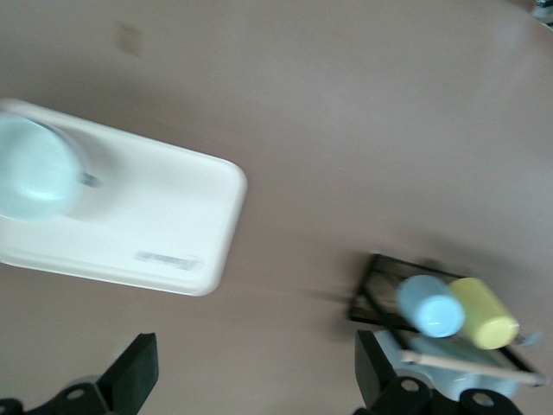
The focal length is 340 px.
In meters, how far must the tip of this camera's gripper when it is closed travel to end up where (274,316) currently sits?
0.427

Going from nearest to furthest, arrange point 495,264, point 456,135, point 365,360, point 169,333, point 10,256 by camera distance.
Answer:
point 365,360, point 10,256, point 456,135, point 169,333, point 495,264

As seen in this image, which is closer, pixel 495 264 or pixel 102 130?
pixel 102 130

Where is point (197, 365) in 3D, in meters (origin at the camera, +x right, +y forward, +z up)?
(-0.143, 0.582, -0.269)

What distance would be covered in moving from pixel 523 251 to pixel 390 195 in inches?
12.43

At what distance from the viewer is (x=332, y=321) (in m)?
0.602

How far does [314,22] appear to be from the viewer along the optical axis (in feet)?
1.389

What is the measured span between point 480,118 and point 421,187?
0.136 metres

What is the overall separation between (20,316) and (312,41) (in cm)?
57.0

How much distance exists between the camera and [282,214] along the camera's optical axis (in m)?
0.510

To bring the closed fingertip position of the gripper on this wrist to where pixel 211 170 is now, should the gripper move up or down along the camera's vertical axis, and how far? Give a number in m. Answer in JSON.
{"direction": "up", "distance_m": 0.118}

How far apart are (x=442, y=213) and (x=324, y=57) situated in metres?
0.323

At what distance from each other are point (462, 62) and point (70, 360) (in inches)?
29.67

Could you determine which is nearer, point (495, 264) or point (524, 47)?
point (524, 47)

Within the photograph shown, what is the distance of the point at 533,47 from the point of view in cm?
48.7

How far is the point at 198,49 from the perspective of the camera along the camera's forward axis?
0.411 m

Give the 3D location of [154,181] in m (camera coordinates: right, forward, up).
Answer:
(-0.171, 0.456, 0.041)

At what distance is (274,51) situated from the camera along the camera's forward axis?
16.82 inches

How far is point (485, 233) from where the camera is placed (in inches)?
23.41

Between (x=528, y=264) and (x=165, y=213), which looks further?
(x=528, y=264)

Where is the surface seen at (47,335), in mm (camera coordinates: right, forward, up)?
(-357, 510, -190)

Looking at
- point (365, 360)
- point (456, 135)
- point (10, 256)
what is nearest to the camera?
point (365, 360)

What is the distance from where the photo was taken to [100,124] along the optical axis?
420 millimetres

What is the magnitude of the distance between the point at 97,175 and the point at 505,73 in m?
0.602

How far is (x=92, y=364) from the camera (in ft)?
1.779

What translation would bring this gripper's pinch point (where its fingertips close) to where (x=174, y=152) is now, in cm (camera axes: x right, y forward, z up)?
(-13.0, 28.3, 14.1)

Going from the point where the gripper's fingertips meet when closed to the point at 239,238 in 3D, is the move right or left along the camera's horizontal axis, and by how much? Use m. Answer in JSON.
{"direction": "left", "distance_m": 0.050}
